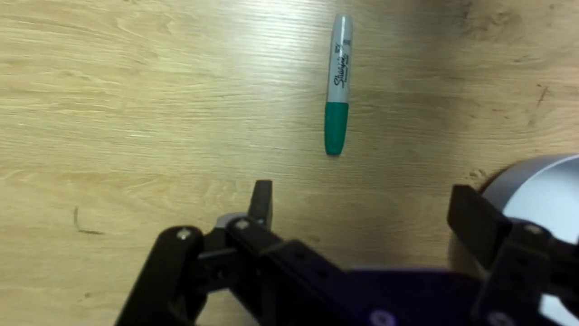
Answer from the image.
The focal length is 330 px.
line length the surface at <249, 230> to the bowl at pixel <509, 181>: 30.4 cm
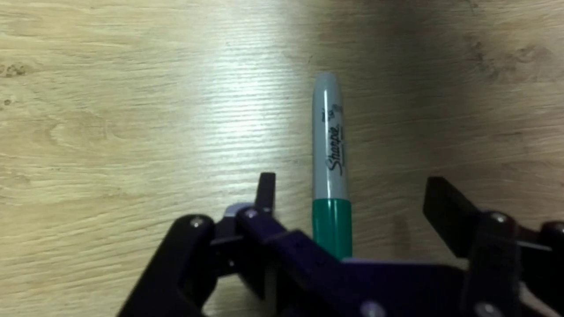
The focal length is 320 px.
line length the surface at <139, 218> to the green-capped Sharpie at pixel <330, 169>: 11.8 cm
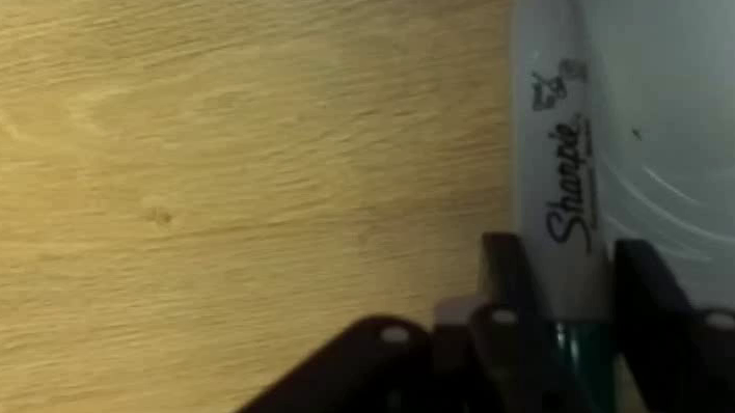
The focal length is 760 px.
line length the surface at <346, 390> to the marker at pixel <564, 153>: 8.7 cm
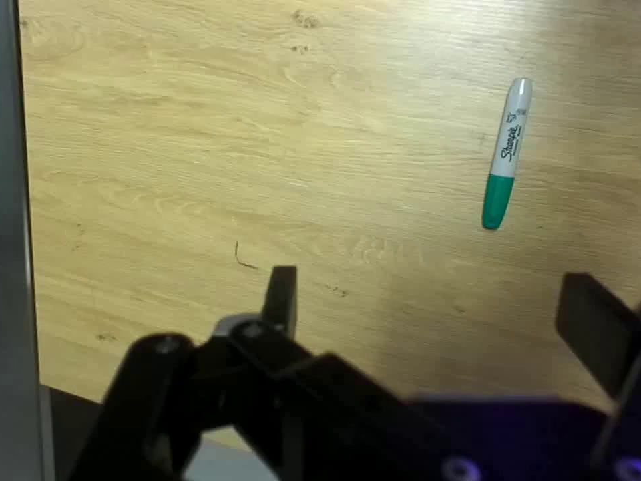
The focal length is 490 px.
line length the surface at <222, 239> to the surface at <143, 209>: 10.3 cm
